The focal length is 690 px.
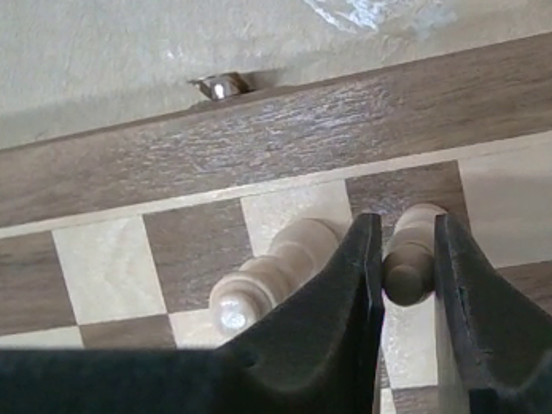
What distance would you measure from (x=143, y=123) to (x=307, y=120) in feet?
0.157

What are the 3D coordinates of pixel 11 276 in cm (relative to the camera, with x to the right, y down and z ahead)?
(-7.7, 2.0, 22.9)

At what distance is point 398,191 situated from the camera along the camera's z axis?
0.584ft

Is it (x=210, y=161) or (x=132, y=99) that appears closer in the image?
(x=210, y=161)

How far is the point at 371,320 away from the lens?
94mm

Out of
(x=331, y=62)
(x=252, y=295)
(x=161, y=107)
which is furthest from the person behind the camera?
(x=161, y=107)

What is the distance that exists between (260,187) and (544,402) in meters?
0.159

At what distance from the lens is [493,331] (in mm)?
80

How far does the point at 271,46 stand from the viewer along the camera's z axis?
207 mm

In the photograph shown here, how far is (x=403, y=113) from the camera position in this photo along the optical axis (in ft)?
0.567

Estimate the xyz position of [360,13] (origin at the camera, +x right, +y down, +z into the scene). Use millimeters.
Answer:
(24, -55, 195)

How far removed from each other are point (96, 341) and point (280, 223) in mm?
71

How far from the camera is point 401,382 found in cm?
19.0

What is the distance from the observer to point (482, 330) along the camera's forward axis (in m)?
0.081

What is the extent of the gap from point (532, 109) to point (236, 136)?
0.079 metres

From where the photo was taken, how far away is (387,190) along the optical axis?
179mm

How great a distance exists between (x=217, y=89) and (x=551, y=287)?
106 mm

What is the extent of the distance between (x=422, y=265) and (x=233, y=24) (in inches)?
4.29

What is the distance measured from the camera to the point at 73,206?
21.5 cm

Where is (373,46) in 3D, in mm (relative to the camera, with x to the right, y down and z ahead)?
(28, -46, 196)

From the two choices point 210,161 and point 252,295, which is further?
point 210,161

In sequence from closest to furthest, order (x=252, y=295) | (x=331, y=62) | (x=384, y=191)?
(x=252, y=295)
(x=384, y=191)
(x=331, y=62)

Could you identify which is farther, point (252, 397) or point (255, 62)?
point (255, 62)
